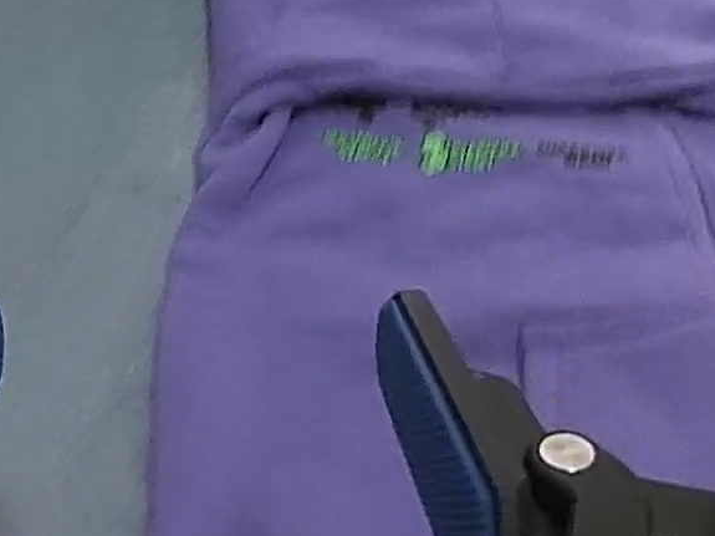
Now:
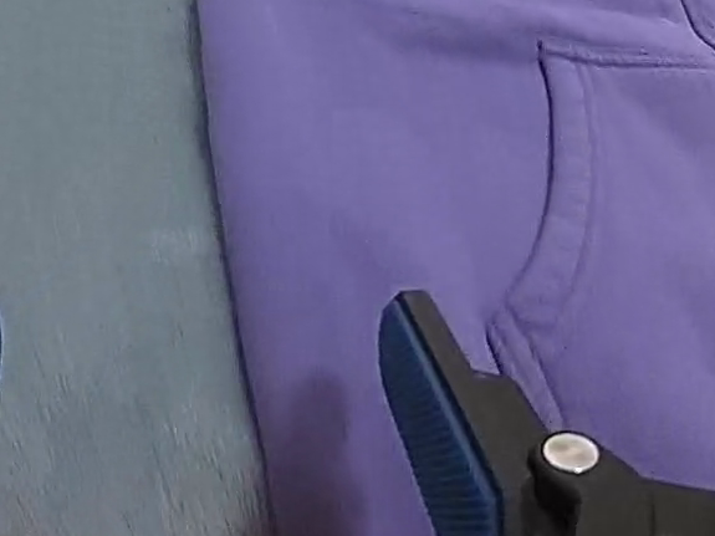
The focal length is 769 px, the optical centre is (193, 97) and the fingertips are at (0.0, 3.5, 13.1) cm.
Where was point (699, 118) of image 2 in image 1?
[692, 386]
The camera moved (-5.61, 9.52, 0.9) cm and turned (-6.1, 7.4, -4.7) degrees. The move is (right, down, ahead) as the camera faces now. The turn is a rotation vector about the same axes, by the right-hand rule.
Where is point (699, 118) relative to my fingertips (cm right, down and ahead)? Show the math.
Same point in image 1: (692, 386)
Lens distortion: too large to triangulate
Estimated depth ≈ 27.9 cm
Right of the camera ≈ 21.8 cm
Down from the camera ≈ 0.9 cm
From the fingertips = (right, down, depth) - fingertips = (21.8, 0.9, 27.9) - (0.0, 3.5, 13.1) = (21.8, -2.6, 14.8) cm
Would the fingertips close on that exact spot? no
